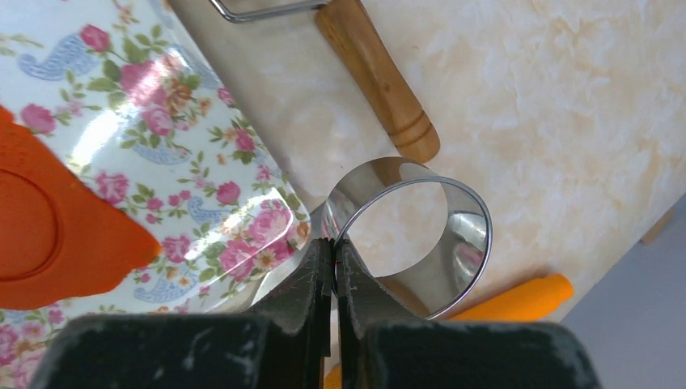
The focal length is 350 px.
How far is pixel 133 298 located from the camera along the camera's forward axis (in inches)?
9.15

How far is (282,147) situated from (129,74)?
96 millimetres

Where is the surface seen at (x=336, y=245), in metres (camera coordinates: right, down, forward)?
(-0.002, 0.018, 0.130)

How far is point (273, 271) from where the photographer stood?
0.826 ft

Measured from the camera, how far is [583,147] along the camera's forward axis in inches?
11.98

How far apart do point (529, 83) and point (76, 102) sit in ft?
1.01

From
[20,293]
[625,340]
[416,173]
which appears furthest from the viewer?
[625,340]

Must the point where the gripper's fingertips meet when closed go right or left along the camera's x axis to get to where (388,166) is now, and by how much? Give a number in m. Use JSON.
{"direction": "right", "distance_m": 0.024}

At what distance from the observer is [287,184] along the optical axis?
225 mm

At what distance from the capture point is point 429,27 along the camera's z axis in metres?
0.24

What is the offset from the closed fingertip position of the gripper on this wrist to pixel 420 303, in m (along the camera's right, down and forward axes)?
(0.039, 0.028, 0.010)

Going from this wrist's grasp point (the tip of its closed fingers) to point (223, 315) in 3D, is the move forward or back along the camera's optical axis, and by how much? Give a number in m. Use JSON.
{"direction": "back", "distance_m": 0.115}

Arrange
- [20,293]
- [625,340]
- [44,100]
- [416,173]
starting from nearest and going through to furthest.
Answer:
[416,173]
[44,100]
[20,293]
[625,340]

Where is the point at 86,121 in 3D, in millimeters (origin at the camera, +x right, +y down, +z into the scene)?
(-146, -43, 197)

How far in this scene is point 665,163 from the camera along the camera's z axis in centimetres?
33.7

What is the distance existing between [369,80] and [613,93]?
0.761 ft

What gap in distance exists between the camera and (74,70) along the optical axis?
0.19m

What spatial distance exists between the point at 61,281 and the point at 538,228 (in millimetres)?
367

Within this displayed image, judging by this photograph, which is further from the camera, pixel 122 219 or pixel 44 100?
pixel 122 219

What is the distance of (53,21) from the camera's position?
0.594ft

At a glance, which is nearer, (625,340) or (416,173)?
(416,173)

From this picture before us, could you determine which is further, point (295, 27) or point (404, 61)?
point (404, 61)

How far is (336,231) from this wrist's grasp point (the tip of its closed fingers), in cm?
1.2

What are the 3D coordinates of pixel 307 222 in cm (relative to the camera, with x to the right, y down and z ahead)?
(-2.4, 1.7, 23.6)

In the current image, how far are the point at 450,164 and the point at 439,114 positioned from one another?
0.134 ft

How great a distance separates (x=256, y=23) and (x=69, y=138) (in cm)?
12.6

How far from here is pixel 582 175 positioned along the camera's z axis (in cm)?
31.3
